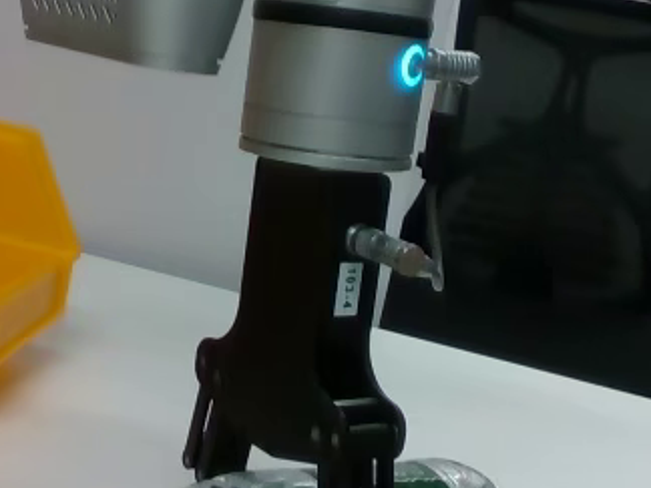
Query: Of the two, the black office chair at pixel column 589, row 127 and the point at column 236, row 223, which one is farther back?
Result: The black office chair at pixel column 589, row 127 is further away.
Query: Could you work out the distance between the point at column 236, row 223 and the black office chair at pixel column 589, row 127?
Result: Around 60.4 inches, point to point.
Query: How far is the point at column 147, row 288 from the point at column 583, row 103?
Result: Close to 64.1 inches.
